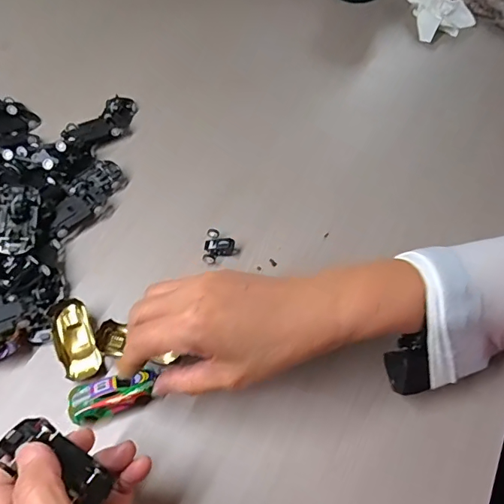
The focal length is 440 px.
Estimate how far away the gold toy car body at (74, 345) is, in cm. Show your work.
Edge pixels: (65, 299), (85, 380)
Actual span ~ 6.6 cm
Apparent span = sqrt((85 - 65)**2 + (380 - 299)**2) = 83 px
Distance = focal length * actual span / apparent span = 440 * 6.6 / 83 = 35.0 cm
